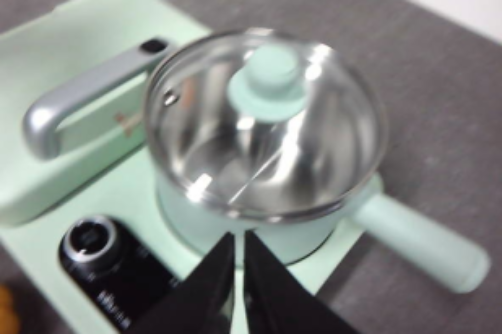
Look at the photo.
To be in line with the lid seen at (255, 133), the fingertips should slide 1.4 centimetres to the right.
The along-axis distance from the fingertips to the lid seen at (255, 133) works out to 18.1 centimetres.
